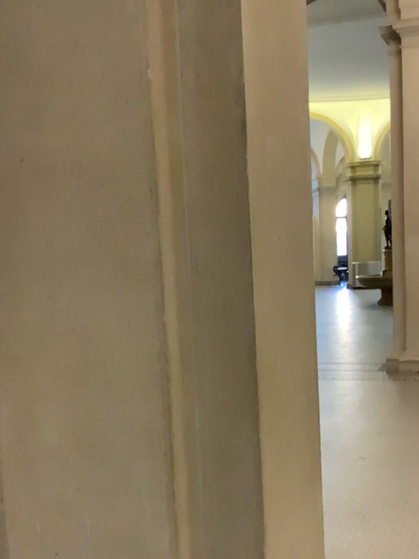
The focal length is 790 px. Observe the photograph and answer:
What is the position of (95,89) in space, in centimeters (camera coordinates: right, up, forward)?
(-28, 46, 198)

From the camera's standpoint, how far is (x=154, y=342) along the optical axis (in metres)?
2.01

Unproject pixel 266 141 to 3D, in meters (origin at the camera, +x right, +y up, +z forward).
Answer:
(0.16, 0.39, 2.30)

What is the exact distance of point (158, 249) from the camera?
2031 mm

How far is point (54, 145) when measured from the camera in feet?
6.68

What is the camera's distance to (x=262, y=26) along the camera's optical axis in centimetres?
227

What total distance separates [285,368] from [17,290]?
0.81m

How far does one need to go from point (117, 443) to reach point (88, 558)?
1.14 feet

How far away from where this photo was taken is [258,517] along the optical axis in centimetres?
214

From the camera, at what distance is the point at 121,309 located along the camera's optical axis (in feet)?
6.53

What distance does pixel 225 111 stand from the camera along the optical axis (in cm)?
206

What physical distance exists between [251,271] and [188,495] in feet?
2.03

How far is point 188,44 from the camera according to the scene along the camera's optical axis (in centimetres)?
210

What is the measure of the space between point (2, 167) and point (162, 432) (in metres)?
0.81

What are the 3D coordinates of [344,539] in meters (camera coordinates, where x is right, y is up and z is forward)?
(0.73, -1.40, 4.15)

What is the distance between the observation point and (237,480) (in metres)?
2.09
